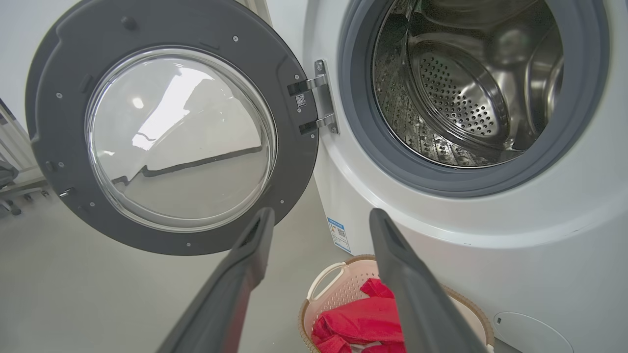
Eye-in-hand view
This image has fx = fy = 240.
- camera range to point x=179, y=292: 66 centimeters.
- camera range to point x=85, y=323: 62 centimeters.
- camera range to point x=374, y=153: 42 centimeters.
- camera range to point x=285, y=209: 48 centimeters.
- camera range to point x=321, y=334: 40 centimeters.
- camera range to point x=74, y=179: 33 centimeters.
